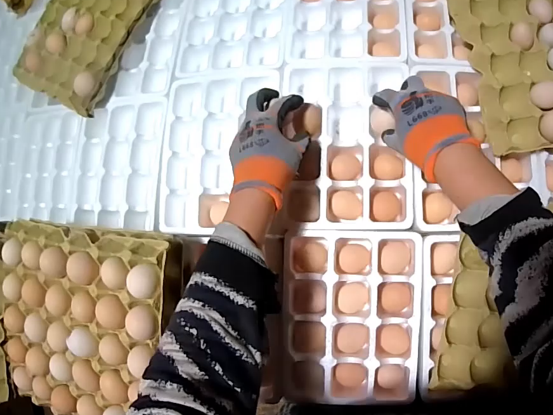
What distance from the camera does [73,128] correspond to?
0.637 m

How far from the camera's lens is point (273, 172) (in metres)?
0.431

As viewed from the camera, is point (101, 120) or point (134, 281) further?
point (101, 120)

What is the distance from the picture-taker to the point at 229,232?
400 millimetres

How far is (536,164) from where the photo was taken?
0.459 m

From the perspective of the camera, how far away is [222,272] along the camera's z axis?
40.0 cm

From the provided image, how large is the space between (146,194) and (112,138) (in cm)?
12.4

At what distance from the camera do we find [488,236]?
13.19 inches

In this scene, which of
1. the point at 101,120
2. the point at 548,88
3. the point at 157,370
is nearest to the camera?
the point at 157,370

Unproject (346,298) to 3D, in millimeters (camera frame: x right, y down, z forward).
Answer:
(96, 130, 536)

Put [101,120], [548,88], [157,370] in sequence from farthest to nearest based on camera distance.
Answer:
[101,120] > [548,88] > [157,370]

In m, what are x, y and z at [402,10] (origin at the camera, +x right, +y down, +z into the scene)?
(0.184, -0.308, 0.529)

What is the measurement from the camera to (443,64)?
50.3 centimetres

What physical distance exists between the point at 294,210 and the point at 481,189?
26.6 cm

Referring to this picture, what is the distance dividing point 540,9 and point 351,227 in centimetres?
44.3

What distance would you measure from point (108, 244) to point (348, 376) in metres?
0.373

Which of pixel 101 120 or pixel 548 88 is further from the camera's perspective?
pixel 101 120

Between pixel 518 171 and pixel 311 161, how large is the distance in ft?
1.019

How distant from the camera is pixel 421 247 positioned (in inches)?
19.06

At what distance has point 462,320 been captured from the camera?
0.442 metres

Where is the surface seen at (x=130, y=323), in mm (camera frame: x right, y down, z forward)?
(-178, 135, 425)

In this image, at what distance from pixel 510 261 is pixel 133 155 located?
0.552 m
